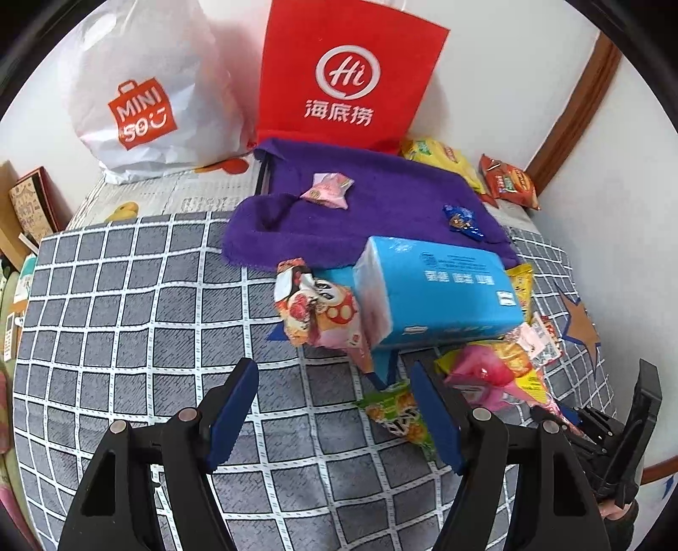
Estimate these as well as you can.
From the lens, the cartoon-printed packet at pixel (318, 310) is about 16.3 centimetres away.
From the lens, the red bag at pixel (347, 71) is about 24.6 centimetres away.
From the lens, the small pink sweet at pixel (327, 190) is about 28.9 centimetres away.
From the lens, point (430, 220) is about 33.5 centimetres away.
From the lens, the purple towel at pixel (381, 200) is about 33.5 centimetres away.
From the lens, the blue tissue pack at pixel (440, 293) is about 19.2 centimetres away.
